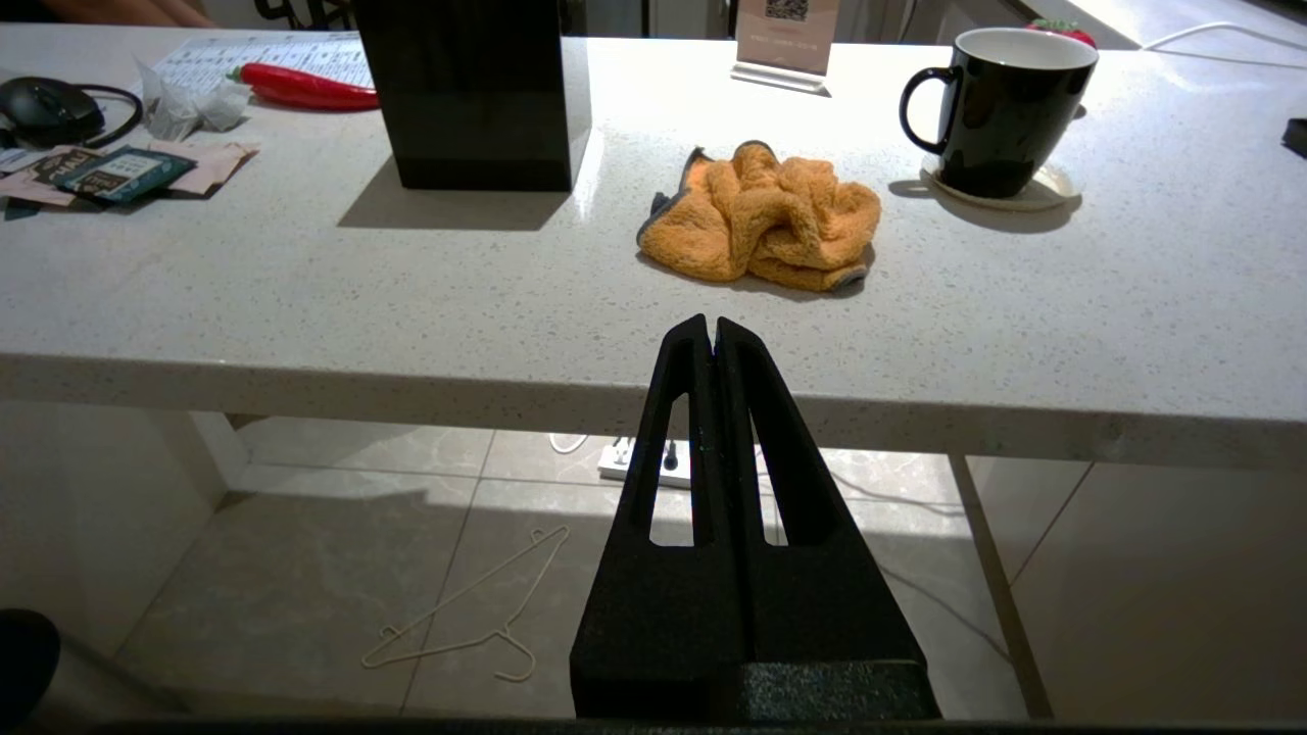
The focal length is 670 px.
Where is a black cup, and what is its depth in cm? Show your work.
Location: (1006, 107)
Opposite edges: (925, 69), (1061, 137)
Apparent size = √((1061 − 925)² + (137 − 69)²) = 152 px
Real size ≈ 10.6 cm
Depth = focal length × real size / apparent size = 670 × 10.6 / 152 = 46.7 cm
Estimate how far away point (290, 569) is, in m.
1.24
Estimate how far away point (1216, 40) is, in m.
0.79
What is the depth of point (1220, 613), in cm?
68.3
